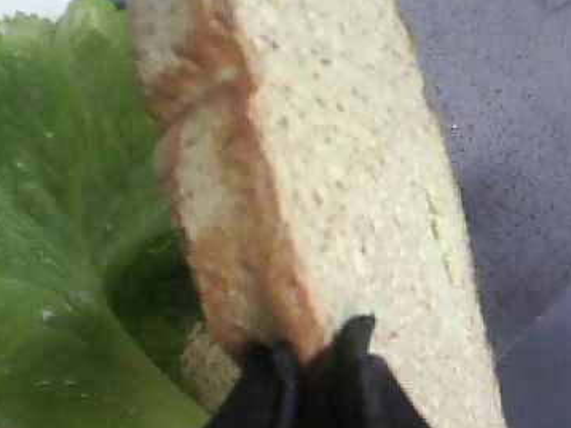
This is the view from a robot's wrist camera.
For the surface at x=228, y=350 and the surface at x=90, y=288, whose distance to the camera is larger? the surface at x=90, y=288
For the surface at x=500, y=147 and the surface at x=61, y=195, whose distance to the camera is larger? the surface at x=500, y=147
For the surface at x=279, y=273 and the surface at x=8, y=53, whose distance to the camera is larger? the surface at x=8, y=53
